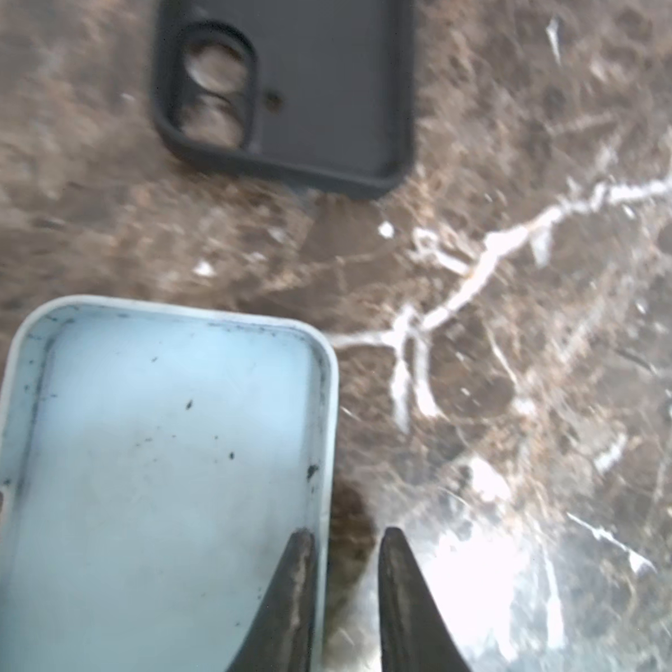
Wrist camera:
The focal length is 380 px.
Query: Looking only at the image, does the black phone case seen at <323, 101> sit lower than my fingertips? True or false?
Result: False.
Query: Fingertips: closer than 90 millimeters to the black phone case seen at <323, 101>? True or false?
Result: False.
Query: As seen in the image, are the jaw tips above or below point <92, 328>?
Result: Below.
